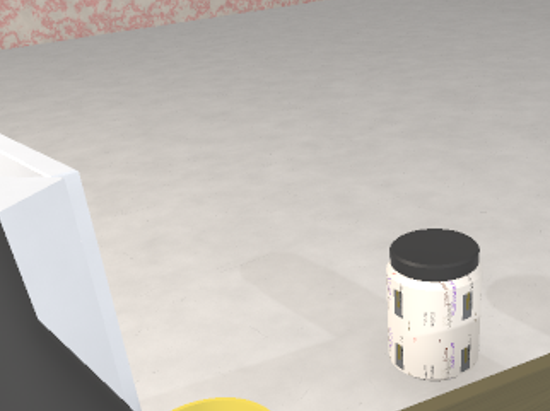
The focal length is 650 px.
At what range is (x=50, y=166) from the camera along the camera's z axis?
1.108 feet

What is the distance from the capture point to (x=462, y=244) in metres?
0.52

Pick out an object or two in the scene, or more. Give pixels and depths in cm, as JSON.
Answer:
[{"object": "jar", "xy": [434, 304], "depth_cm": 49.8}]

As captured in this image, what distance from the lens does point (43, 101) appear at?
1797 millimetres

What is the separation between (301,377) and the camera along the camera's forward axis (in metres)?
0.56
